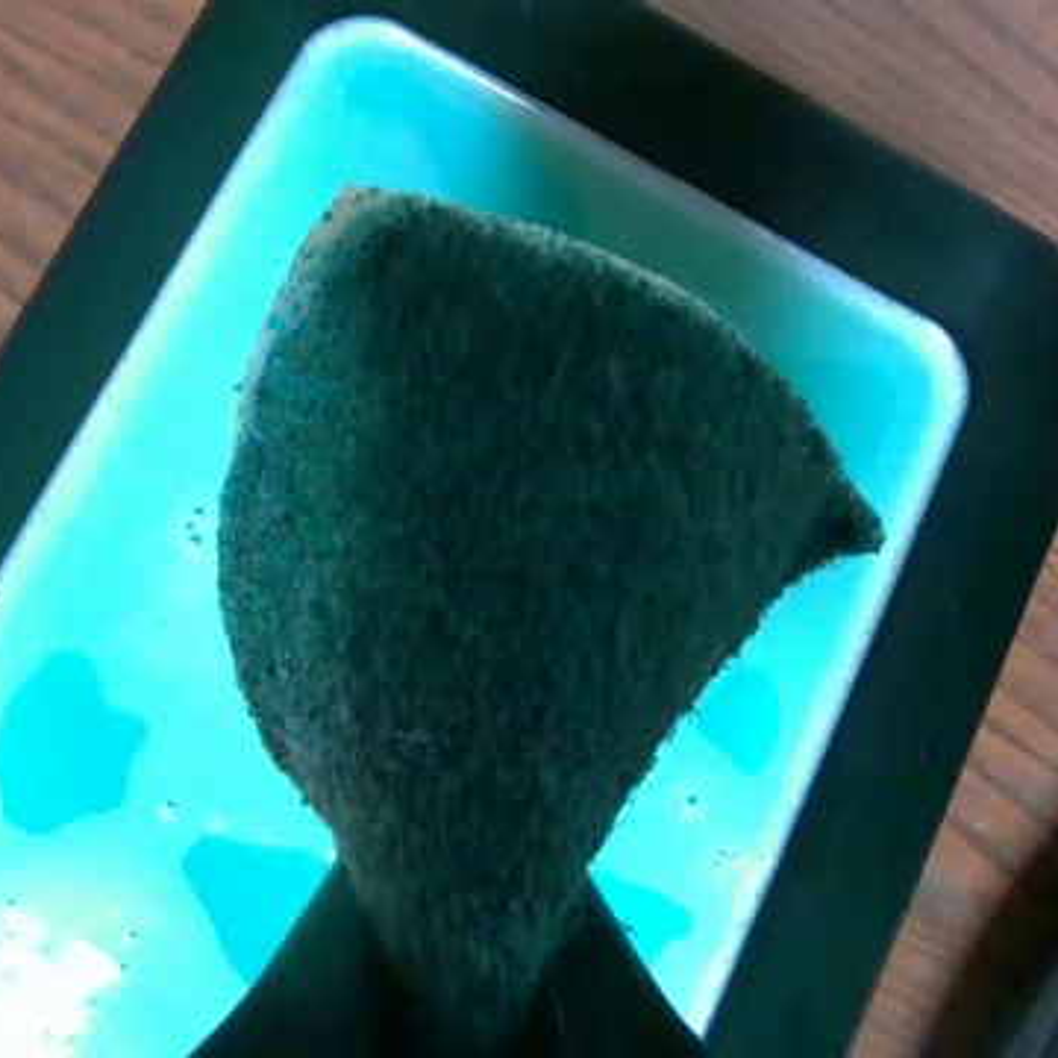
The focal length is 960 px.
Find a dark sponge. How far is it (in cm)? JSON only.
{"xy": [539, 495], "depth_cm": 7.1}
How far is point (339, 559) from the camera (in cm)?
7.2
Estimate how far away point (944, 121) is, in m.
0.234
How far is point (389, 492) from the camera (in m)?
0.071
